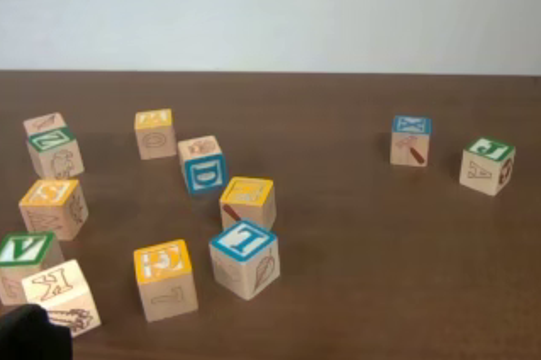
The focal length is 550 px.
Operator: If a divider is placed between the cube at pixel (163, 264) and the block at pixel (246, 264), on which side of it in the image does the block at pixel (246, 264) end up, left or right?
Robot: right
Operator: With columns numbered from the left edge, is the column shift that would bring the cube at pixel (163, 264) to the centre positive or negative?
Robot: positive
